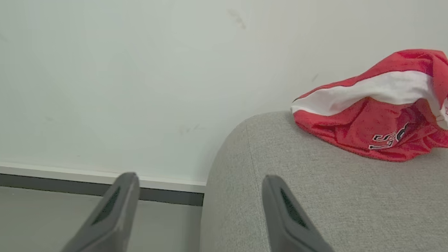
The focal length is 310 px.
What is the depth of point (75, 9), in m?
0.526
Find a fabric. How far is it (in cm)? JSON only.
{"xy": [395, 113], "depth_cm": 30.7}
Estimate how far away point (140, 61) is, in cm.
57.5
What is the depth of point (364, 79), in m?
0.333
